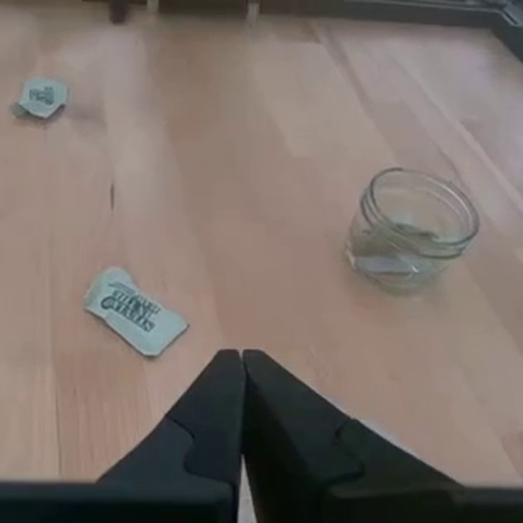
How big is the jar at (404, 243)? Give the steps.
Real size ≈ 8.1 cm
Opposite edges: (383, 286), (437, 177)
Size in the image = √((437 − 383)² + (286 − 177)²) = 122 px
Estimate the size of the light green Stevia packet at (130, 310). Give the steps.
Real size ≈ 5.9 cm
Opposite edges: (94, 280), (170, 343)
Size in the image = √((170 − 94)² + (343 − 280)²) = 99 px
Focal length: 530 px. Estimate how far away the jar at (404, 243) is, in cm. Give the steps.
Distance = focal length × real size / size in the image = 530 × 8.1 / 122 = 35.2 cm
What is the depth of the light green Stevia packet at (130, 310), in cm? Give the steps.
Distance = focal length × real size / size in the image = 530 × 5.9 / 99 = 31.6 cm
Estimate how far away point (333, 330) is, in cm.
31.8
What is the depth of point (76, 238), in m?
0.33
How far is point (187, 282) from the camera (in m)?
0.32
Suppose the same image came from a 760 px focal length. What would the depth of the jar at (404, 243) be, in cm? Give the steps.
Distance = focal length × real size / size in the image = 760 × 8.1 / 122 = 50.5 cm
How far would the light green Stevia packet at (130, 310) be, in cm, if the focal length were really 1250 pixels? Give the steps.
Distance = focal length × real size / size in the image = 1250 × 5.9 / 99 = 74.5 cm
